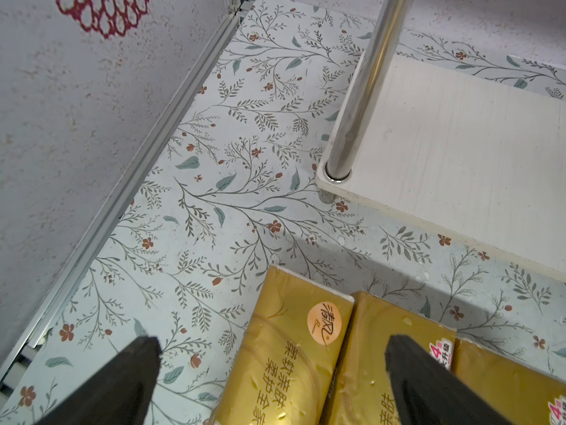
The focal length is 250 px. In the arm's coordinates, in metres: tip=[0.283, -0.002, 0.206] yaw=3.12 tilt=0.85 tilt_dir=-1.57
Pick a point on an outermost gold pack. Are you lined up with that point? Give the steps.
Outermost gold pack: at (280, 377)
Going straight down, the gripper lands at: (283, 329)
Gap right in the picture ≈ -0.002 m
Gap up in the picture ≈ -0.031 m
Picture right, in the arm's axes = (cos(yaw), sin(yaw)) = (cos(3.12), sin(3.12)) = (-1.000, 0.022)
Picture up, in the arm's axes = (-sin(yaw), cos(yaw)) = (-0.022, -1.000)
Move = gap right × picture right + gap up × picture up = -0.002 × (-1.000, 0.022) + (-0.031) × (-0.022, -1.000) = (0.003, 0.031) m
Target = tip + move = (0.283, -0.002) + (0.003, 0.031) = (0.286, 0.029) m
Length of the move = √(0.003² + 0.031²) = 0.031 m
Lined up (within 0.02 m)? 0.031 ≥ 0.02, so no
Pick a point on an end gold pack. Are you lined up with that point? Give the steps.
End gold pack: at (524, 394)
Going straight down, the gripper lands at: (283, 329)
Gap right in the picture ≈ 0.184 m
Gap up in the picture ≈ -0.041 m
Picture right, in the arm's axes = (cos(yaw), sin(yaw)) = (cos(3.12), sin(3.12)) = (-1.000, 0.022)
Picture up, in the arm's axes = (-sin(yaw), cos(yaw)) = (-0.022, -1.000)
Move = gap right × picture right + gap up × picture up = 0.184 × (-1.000, 0.022) + (-0.041) × (-0.022, -1.000) = (-0.183, 0.045) m
Target = tip + move = (0.283, -0.002) + (-0.183, 0.045) = (0.100, 0.043) m
Length of the move = √((-0.183)² + 0.045²) = 0.188 m
Lined up (within 0.02 m)? 0.188 ≥ 0.02, so no
